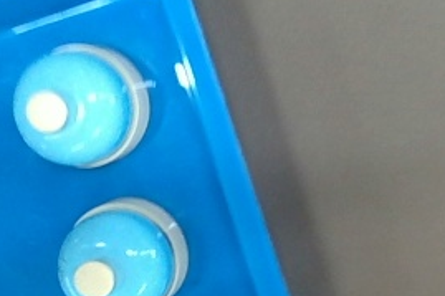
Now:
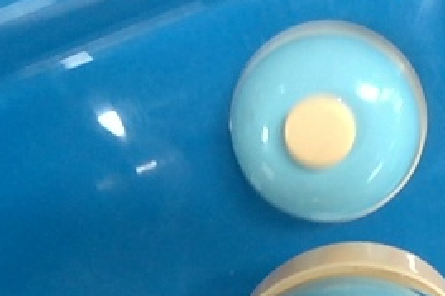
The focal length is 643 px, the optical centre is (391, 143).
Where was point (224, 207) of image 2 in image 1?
[28, 153]
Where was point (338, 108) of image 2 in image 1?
[54, 99]
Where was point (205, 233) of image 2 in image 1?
[17, 169]
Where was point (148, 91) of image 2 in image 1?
out of view
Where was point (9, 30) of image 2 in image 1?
out of view
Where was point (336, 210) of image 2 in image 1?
[67, 159]
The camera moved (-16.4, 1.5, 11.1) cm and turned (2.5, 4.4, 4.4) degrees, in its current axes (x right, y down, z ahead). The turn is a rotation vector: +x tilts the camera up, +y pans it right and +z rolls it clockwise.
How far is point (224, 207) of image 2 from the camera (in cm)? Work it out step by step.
Same point in image 1: (28, 153)
Lens distortion: small
Corrected for the turn = (28, 153) rotated by (-2.5, -4.4, -4.4) degrees = (-38, 213)
Shift in x = -38 - 224 = -262 px
Pixels from centre = -38 - 391 = -429 px
Depth = (focal length × move right - pixels from centre × move ahead) / shift = (643 × (-16.4) - (-429) × 11.1) / (-262) = (-10545.2 - (-4761.9)) / (-262) = -5783.3 / (-262) = 22.1 cm
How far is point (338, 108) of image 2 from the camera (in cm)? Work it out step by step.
Same point in image 1: (54, 99)
Lens distortion: small
Corrected for the turn = (54, 99) rotated by (-2.5, -4.4, -4.4) degrees = (-13, 155)
Shift in x = -13 - 338 = -351 px
Pixels from centre = -13 - 391 = -404 px
Depth = (focal length × move right - pixels from centre × move ahead) / shift = (643 × (-16.4) - (-404) × 11.1) / (-351) = (-10545.2 - (-4484.4)) / (-351) = -6060.8 / (-351) = 17.3 cm
